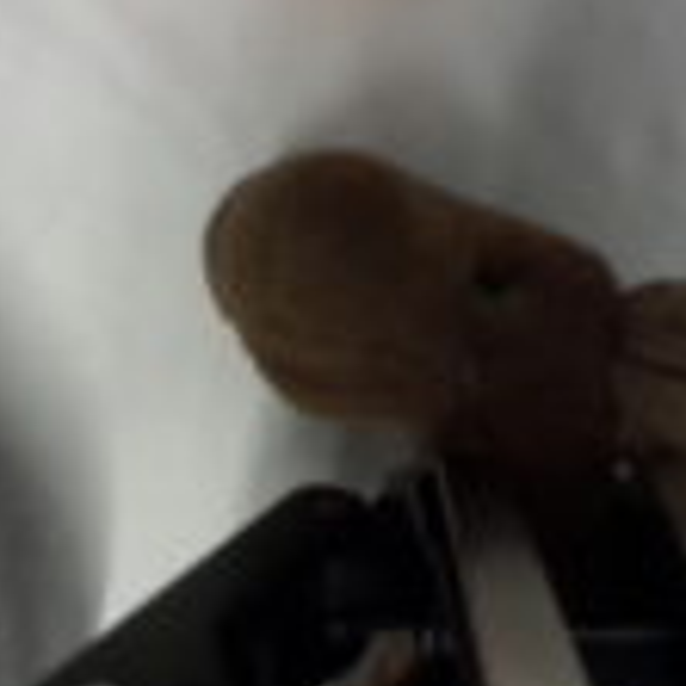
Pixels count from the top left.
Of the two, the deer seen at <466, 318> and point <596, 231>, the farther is point <596, 231>.
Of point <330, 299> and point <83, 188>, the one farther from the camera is point <83, 188>.
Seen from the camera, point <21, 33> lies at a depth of 6 inches.
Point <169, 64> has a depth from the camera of 6 inches.
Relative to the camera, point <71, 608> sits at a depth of 7 inches.
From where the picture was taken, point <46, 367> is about 7 inches away.
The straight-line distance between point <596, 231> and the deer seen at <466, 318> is 2 inches.
